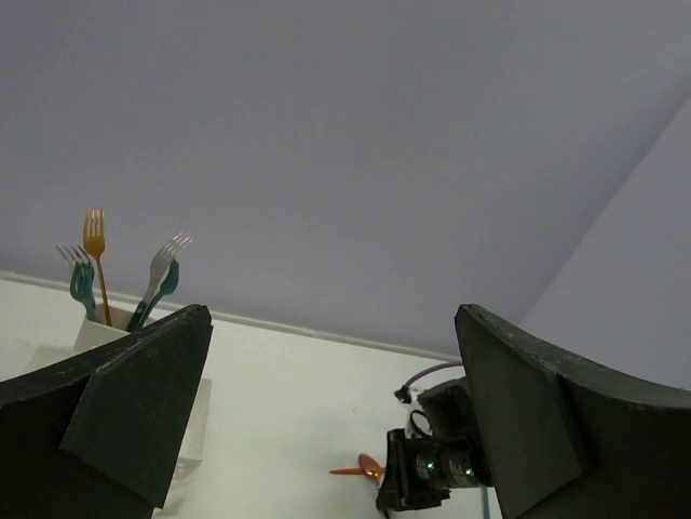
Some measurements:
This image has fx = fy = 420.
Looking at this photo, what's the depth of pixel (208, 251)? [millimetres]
770 millimetres.
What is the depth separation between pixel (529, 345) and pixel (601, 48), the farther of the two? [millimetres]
649 millimetres.
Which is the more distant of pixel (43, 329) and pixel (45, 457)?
Pixel (43, 329).
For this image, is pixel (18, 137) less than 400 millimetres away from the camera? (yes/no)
No.
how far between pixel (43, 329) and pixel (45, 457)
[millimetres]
673 millimetres.
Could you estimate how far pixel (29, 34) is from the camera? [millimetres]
536 millimetres.
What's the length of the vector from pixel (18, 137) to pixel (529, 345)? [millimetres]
740 millimetres.
